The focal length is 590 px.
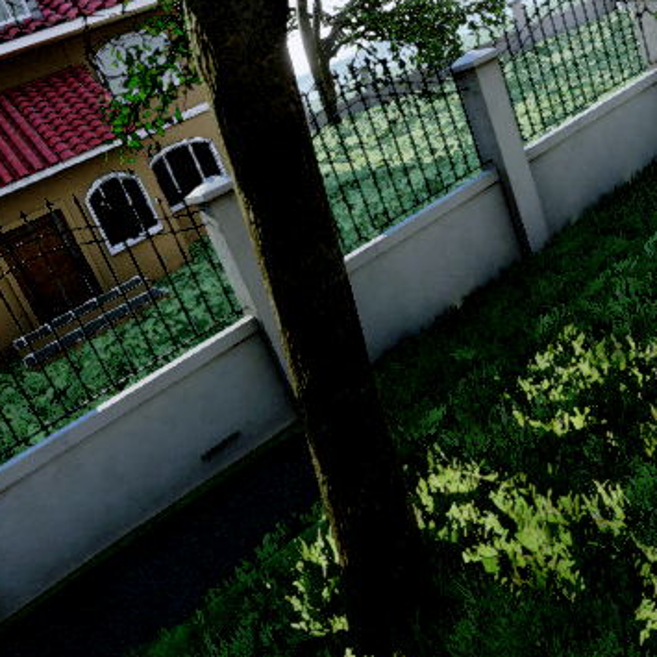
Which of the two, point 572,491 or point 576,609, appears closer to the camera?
point 576,609

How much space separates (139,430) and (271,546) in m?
1.62

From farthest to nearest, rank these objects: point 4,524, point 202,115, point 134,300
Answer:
point 202,115 > point 134,300 > point 4,524

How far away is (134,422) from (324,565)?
2134 millimetres

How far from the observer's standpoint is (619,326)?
5960mm

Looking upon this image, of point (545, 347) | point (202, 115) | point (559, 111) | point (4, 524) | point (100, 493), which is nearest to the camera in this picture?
point (4, 524)

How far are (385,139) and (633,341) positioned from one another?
15.2 metres

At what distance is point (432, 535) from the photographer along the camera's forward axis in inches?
171

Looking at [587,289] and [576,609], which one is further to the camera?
[587,289]

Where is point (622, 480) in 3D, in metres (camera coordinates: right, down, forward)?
(1.79, 0.91, 4.14)

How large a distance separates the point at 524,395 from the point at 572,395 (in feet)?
1.24

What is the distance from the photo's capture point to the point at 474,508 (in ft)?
13.9

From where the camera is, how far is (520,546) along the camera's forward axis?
13.1 feet

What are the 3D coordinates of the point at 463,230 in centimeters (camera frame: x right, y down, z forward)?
(154, -120, 724)

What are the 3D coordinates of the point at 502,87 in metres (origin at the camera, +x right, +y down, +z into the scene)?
(2.01, -2.88, 7.12)

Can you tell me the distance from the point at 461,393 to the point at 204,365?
232 centimetres

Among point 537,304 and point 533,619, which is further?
point 537,304

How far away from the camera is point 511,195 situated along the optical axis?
7485mm

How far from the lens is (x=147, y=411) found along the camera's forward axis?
531 cm

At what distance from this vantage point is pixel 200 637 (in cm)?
410

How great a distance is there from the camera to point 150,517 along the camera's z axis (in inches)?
216

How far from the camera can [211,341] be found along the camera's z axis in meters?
5.59

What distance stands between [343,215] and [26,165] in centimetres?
668
